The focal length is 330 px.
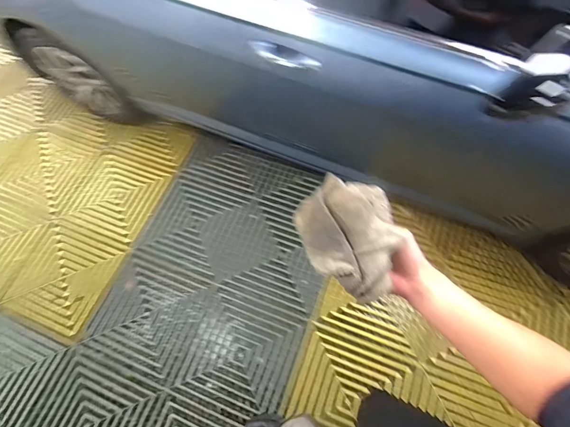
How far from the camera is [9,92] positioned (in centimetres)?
208.5

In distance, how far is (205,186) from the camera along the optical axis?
1.848 metres

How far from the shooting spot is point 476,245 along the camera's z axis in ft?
5.084

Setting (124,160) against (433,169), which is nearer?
(433,169)

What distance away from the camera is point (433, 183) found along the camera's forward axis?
4.901 ft

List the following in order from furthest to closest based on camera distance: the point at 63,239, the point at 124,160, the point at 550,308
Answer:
1. the point at 124,160
2. the point at 63,239
3. the point at 550,308

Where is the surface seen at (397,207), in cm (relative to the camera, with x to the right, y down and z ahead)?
(58.1, -3.2, 171.2)

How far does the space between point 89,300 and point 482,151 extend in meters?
1.813

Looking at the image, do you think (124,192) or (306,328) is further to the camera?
(124,192)

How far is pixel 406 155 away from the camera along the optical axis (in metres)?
1.473

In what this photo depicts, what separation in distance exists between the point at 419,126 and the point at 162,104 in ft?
4.531

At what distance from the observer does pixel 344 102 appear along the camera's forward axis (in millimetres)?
1486

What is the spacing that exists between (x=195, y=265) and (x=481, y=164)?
133.1cm

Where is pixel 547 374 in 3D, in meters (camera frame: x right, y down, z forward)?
(0.300, 0.184, 0.378)

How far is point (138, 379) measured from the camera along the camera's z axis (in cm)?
142.1

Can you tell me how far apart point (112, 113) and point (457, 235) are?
1.983 m

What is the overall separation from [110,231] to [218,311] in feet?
2.424

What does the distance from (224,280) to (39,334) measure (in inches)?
34.17

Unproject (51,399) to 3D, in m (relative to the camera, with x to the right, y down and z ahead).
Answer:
(-0.974, 0.779, 1.382)

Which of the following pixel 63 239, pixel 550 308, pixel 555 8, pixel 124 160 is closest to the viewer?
pixel 555 8

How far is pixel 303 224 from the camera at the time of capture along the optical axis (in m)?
0.439

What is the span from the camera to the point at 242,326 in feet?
4.912

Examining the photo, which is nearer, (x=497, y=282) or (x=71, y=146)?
(x=497, y=282)
